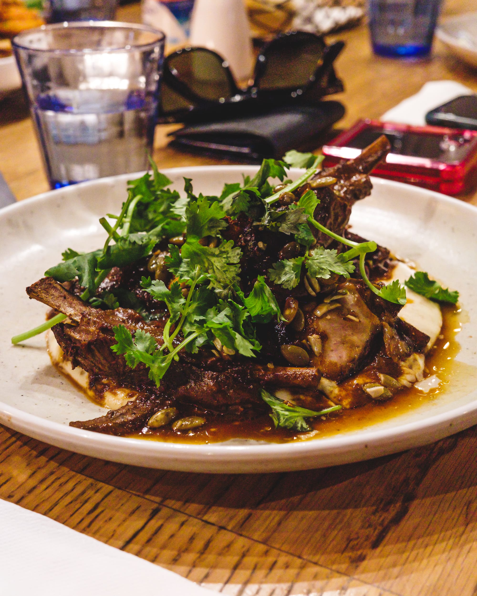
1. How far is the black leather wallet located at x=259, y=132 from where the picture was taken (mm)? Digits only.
559
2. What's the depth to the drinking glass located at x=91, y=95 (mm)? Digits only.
526
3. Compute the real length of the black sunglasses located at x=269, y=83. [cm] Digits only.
12.7
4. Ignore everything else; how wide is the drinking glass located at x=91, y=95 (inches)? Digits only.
3.1
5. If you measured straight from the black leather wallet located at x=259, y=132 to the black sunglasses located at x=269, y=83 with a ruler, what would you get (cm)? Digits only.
10.1
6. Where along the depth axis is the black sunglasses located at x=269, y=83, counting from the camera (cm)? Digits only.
64.4
